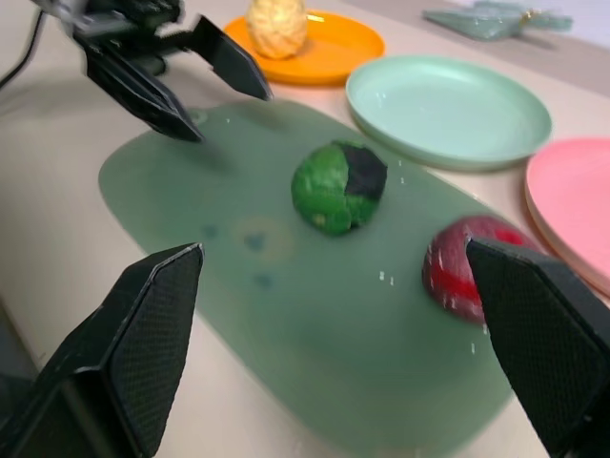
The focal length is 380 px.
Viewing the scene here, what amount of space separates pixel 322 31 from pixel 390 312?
419 millimetres

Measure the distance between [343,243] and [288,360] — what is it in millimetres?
88

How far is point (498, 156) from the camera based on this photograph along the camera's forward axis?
12.04 inches

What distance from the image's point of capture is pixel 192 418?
0.172 meters

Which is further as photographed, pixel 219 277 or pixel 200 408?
pixel 219 277

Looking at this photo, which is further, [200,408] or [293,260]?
[293,260]

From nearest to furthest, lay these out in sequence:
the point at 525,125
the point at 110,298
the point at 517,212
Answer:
the point at 110,298
the point at 517,212
the point at 525,125

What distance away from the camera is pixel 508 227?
0.635 feet

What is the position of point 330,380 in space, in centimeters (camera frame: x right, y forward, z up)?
(1.4, 18.7, -7.6)

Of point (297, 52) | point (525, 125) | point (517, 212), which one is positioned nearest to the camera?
point (517, 212)

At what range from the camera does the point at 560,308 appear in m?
0.065

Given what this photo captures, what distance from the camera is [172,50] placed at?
27.9 cm

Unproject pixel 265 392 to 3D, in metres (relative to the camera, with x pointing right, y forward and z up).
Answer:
(-0.017, 0.182, -0.080)

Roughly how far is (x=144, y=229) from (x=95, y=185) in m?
0.063

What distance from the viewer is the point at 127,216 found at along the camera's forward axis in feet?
0.841

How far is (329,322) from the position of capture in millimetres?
210

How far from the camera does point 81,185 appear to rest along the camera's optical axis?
27.5 centimetres

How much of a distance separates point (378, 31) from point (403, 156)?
0.314 metres

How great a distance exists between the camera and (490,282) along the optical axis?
0.088 m

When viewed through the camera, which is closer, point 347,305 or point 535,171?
point 347,305

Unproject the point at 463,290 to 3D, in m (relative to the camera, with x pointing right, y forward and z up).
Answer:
(0.084, 0.195, -0.032)

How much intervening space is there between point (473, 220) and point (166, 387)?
0.176 m

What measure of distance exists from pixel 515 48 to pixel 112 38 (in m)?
0.538
